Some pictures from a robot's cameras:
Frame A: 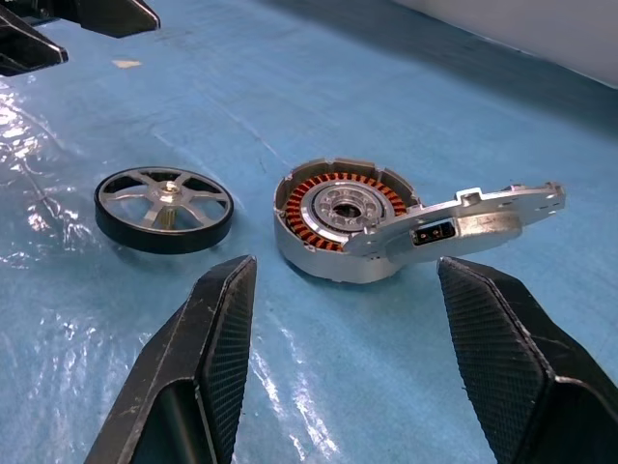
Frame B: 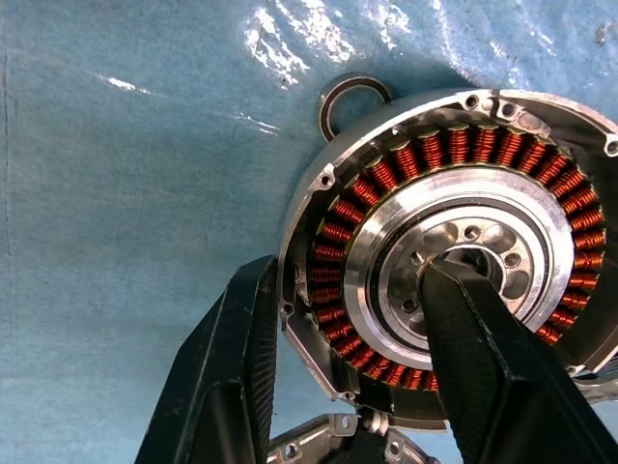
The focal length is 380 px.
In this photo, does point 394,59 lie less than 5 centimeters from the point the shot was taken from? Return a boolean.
false
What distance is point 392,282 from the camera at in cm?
about 10.2 centimeters
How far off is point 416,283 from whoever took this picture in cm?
about 10.2 centimeters
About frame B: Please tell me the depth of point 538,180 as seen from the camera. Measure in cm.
about 9.7 centimeters
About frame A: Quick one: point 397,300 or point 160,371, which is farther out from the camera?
point 397,300
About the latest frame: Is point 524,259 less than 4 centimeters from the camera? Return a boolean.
false
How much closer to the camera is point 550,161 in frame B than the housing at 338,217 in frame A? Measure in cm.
14.4 centimeters
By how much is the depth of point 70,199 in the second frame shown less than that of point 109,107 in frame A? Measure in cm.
27.6 centimeters
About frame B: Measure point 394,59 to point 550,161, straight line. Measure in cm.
about 4.8 centimeters
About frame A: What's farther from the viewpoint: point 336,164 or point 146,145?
point 146,145
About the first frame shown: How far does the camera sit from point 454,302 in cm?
about 9.9 centimeters
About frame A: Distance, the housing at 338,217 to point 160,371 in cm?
about 18.4 centimeters
